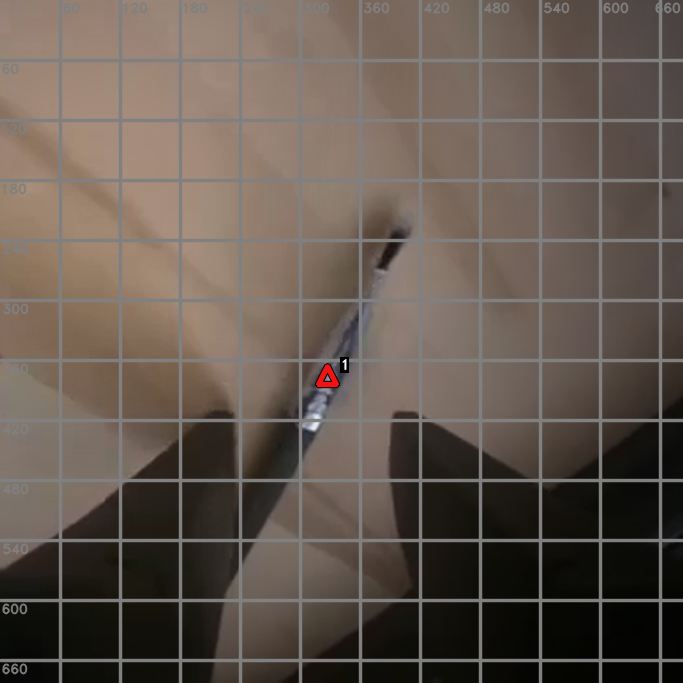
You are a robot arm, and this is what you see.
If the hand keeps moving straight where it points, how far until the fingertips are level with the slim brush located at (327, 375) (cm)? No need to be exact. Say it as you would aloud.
One centimetre
